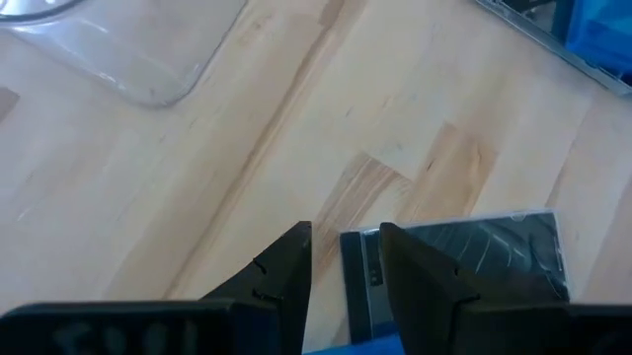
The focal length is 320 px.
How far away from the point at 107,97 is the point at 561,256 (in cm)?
31.5

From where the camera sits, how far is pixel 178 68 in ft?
0.69

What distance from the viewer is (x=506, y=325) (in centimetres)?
4.6

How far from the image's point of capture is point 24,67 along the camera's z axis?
0.20 meters

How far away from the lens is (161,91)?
0.21 meters

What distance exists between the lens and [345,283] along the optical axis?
0.20m

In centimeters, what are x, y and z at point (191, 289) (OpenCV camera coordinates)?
(-7.7, 6.6, 19.2)

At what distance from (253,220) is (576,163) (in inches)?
8.86

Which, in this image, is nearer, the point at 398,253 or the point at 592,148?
the point at 398,253

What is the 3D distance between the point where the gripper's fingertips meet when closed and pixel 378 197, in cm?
10.3

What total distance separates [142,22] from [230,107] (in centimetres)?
8.4

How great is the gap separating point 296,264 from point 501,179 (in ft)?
0.63

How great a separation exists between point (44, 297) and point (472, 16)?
13.15 inches

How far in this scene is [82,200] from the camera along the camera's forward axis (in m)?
0.19

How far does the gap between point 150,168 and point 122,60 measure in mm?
74

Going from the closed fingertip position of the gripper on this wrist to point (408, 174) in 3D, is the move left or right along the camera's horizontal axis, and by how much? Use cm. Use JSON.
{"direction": "right", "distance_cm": 4.9}

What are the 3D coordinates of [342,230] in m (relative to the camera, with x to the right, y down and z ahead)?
(0.015, 0.031, 0.203)

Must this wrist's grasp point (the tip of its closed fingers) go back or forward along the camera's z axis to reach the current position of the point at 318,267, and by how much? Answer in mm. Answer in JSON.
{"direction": "forward", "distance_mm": 89}

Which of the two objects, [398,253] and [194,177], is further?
[194,177]

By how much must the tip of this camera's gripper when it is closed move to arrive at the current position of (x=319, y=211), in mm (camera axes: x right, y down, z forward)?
(-10, 0, 94)

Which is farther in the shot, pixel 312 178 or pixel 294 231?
pixel 312 178

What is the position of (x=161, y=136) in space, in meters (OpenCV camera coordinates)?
(-0.100, -0.028, 0.202)

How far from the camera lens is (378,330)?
0.641ft

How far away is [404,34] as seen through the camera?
224mm

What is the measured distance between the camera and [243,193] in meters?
0.20
